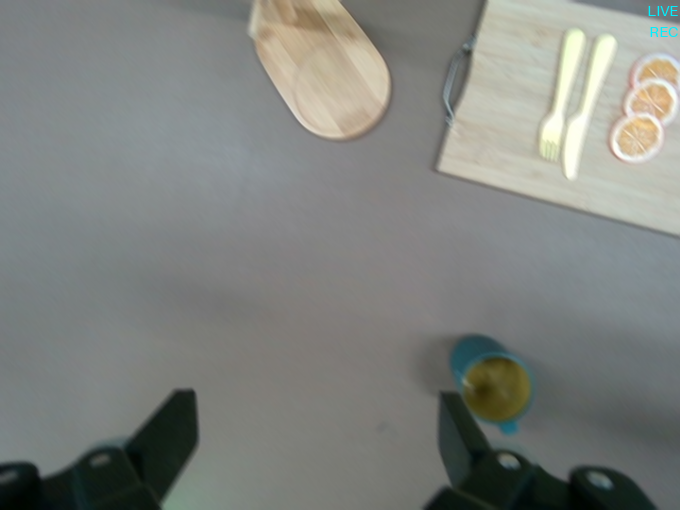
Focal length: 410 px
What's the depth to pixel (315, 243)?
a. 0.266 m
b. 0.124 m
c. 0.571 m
c
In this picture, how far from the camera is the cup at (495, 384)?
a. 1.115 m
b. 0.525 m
b
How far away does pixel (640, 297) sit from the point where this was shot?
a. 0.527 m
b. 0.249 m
a
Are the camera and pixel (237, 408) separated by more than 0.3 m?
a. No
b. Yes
b
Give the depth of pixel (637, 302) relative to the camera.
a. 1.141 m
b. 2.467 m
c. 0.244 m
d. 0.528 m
d
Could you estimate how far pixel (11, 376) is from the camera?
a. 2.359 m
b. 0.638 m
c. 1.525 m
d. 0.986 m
b
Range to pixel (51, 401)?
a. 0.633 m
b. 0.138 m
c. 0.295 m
a
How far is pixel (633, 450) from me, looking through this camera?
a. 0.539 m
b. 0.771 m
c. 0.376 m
a
